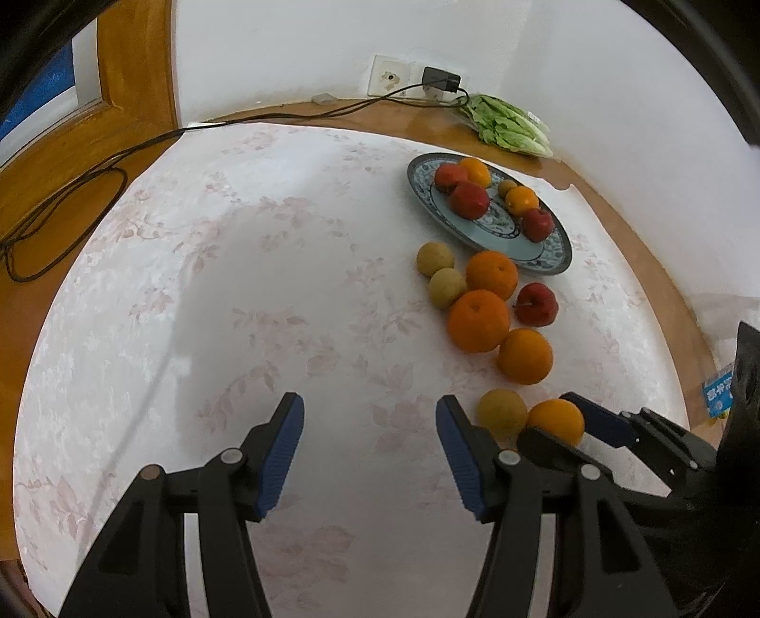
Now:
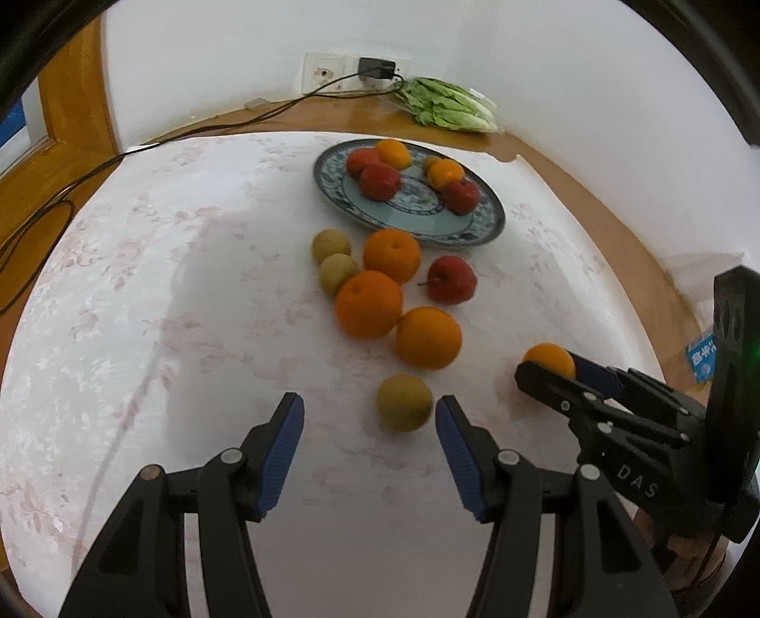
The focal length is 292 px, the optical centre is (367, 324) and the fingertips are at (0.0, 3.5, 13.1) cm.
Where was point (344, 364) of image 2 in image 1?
[453, 376]
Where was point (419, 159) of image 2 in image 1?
[494, 181]
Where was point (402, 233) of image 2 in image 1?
[504, 256]
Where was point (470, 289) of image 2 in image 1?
[553, 314]
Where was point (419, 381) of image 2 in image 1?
[515, 395]
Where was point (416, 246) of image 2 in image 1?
[515, 271]
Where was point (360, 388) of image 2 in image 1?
[467, 399]
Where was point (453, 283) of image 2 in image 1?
[541, 308]
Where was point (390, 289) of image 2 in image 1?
[502, 310]
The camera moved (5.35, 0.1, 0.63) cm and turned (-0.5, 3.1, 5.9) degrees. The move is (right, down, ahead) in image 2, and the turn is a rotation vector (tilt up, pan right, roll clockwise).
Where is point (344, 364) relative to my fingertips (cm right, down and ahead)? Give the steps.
Same point in image 1: (453, 376)
Lens distortion: small
Without the rotation = (453, 376) rotated by (0.5, -3.1, -5.9) degrees = (441, 364)
Parallax in x = 441 - 344 = 97 px
Pixels from centre = 441 - 367 = 74 px
Depth = (focal length * move right - pixels from centre * move ahead) / parallax = (292 * 5.35 - 74 * 0.63) / 97 = (1562.2 - 46.62) / 97 = 1515.58 / 97 = 15.6 cm
Right of the camera = (x - centre x) * depth / focal length = (344 - 367) * 15.6 / 292 = -1.2 cm
Down from the camera = (y - centre y) * depth / focal length = (364 - 324) * 15.6 / 292 = 2.1 cm
Offset = (right, down, depth) - fingertips = (-1.2, 2.1, 15.6) - (0.0, 3.5, 13.1) = (-1.2, -1.4, 2.5) cm
Between the fingers? no
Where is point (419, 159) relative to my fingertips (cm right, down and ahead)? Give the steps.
Same point in image 1: (494, 181)
Lens distortion: too large to triangulate
Depth by eye: about 28.0 cm
Right of the camera: about 5.7 cm
Down from the camera: about -18.0 cm
Offset = (right, down, depth) - fingertips = (5.7, -18.0, 28.0) - (0.0, 3.5, 13.1) = (5.7, -21.5, 14.9) cm
Between the fingers? no
